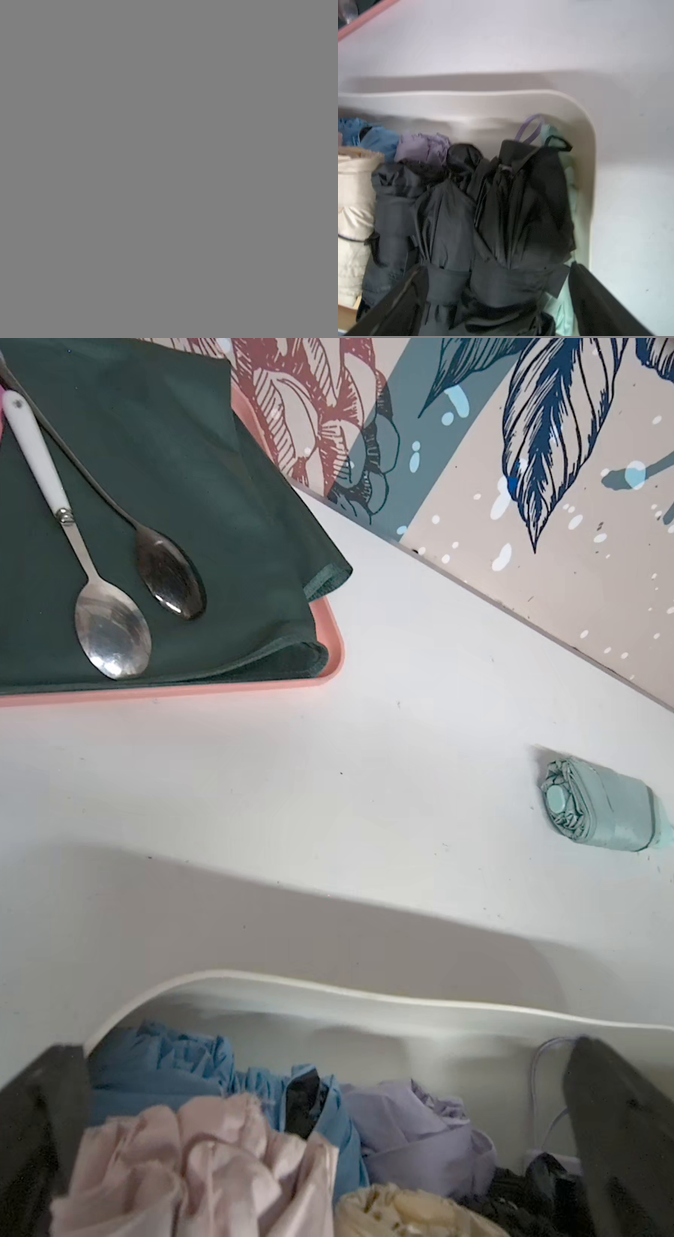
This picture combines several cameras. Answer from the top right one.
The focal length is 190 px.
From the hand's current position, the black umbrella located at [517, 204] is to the right.
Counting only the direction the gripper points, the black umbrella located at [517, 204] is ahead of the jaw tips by 5.4 cm.
